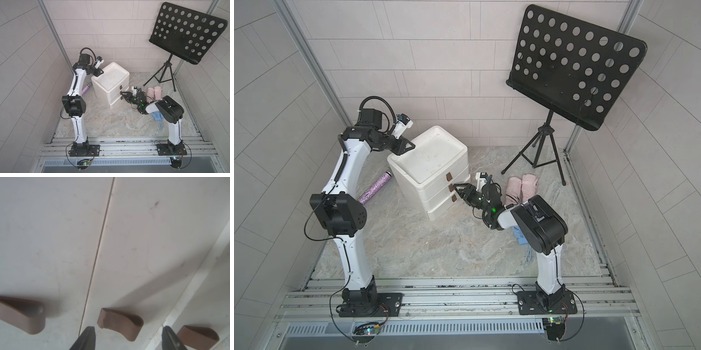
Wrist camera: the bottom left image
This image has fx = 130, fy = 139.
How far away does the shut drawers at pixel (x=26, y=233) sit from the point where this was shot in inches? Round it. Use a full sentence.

The camera is separated from the shut drawers at pixel (x=26, y=233) by 3 inches.

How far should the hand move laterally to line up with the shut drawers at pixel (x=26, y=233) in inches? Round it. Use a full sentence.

To be in line with the shut drawers at pixel (x=26, y=233), the fingertips should slide 2 inches left.

